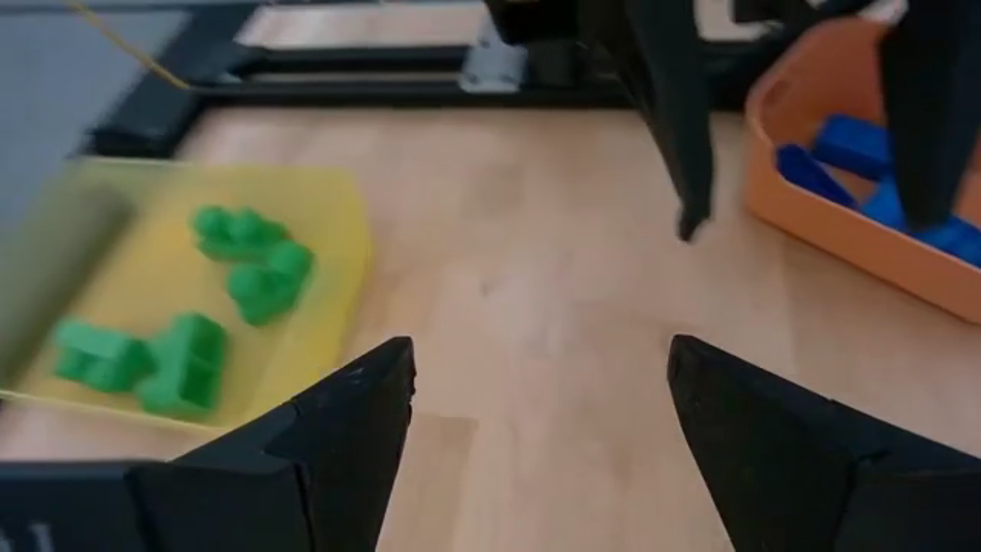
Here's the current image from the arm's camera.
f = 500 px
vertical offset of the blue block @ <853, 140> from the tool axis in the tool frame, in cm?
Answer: 3.2 centimetres up
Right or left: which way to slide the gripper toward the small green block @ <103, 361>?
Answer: left
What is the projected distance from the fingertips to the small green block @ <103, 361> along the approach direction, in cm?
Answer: 18.6 centimetres
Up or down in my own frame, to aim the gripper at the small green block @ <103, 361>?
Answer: down
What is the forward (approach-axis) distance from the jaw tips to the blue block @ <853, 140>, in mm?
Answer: 254 millimetres
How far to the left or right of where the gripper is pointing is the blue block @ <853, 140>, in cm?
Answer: 23.4 centimetres to the right
